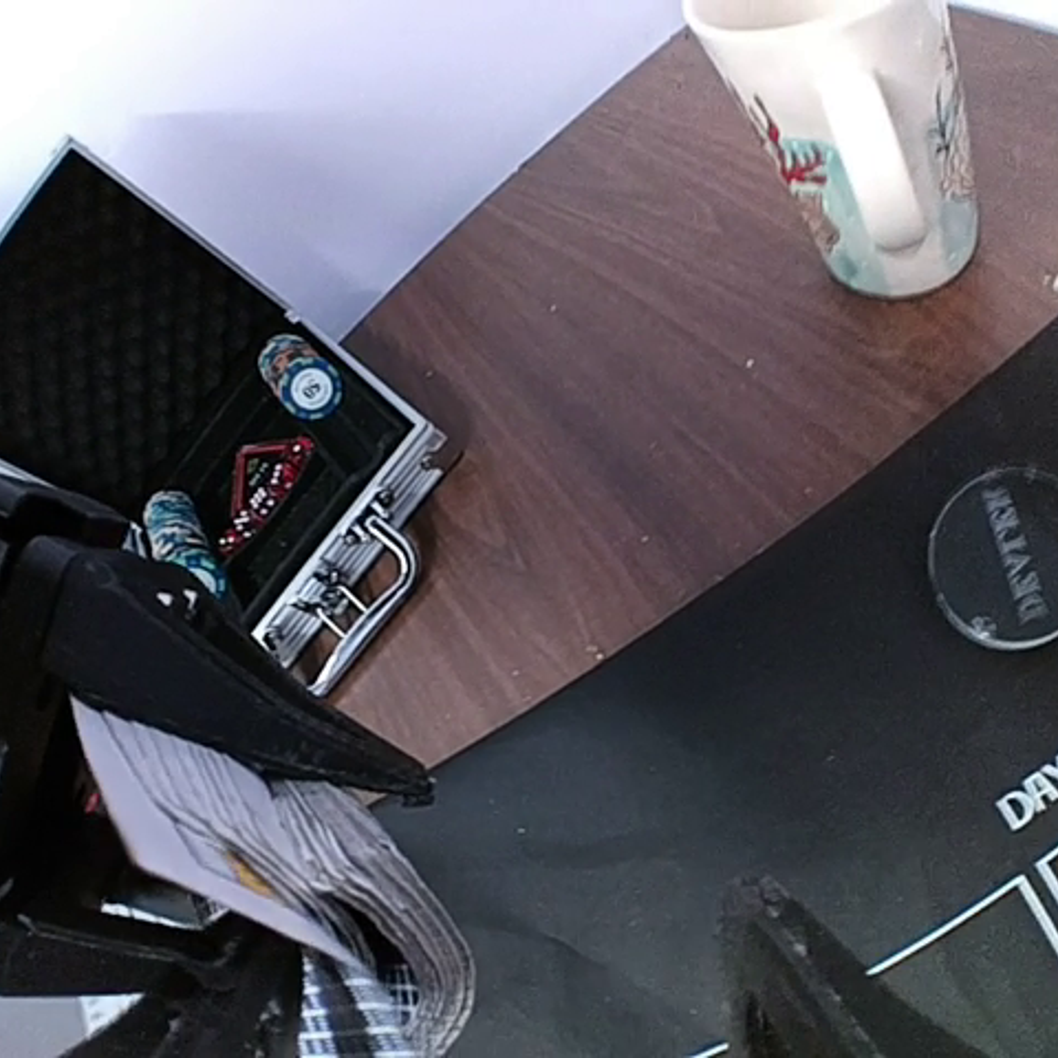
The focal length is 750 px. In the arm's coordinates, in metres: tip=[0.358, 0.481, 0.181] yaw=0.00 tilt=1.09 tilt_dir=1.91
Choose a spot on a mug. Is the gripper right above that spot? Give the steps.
Mug: pixel (847, 87)
Spot straight below the gripper: (781, 923)
Error right in the image ≈ 0.102 m
Error up in the image ≈ 0.195 m
Image right, in the arm's axes = (cos(yaw), sin(yaw)) = (cos(0.00), sin(0.00)) = (1.000, 0.000)
Image up, in the arm's axes = (-sin(yaw), cos(yaw)) = (0.000, 1.000)
Move = error right × image right + error up × image up = 0.102 × (1.000, 0.000) + 0.195 × (0.000, 1.000) = (0.102, 0.195) m
Goal = tip + move = (0.358, 0.481) + (0.102, 0.195) = (0.460, 0.676) m
Length of the move = √(0.102² + 0.195²) = 0.220 m
Lined up (within 0.02 m)? 0.220 ≥ 0.02, so no
